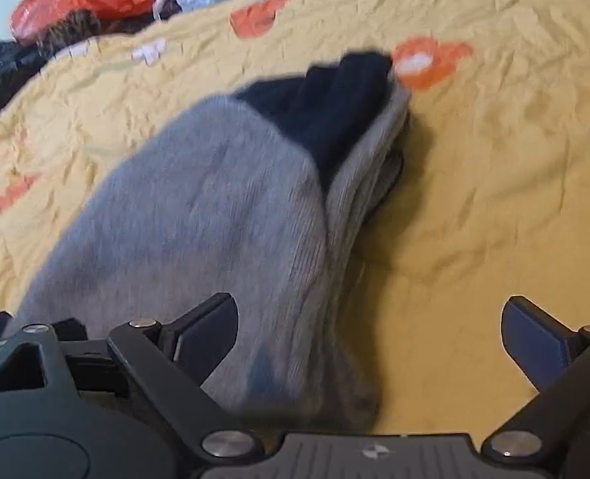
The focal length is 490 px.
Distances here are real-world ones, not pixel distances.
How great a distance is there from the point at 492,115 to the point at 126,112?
0.41 metres

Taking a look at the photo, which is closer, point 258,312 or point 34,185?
point 258,312

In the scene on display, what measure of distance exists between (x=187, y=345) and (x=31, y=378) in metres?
0.04

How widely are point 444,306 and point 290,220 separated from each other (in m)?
0.07

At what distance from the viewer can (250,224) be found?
23.5 centimetres

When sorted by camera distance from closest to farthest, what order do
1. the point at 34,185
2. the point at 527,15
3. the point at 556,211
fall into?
the point at 556,211 → the point at 527,15 → the point at 34,185

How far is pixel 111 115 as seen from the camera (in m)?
0.54

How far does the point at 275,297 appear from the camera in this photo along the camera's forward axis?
0.598 feet

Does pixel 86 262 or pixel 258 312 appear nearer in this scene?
pixel 258 312

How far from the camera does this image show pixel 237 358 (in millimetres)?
184

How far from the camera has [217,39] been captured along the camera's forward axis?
0.60 m

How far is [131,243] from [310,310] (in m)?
0.14

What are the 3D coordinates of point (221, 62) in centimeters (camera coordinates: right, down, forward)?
(-9.0, -20.2, 54.2)

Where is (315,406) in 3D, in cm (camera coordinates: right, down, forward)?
(0.6, 5.6, 15.9)

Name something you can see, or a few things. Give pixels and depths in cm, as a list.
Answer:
- garment (222,220): 24.7 cm

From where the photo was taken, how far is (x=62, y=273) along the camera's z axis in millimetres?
262

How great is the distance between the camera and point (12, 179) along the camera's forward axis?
52.1 cm

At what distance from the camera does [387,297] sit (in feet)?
0.72
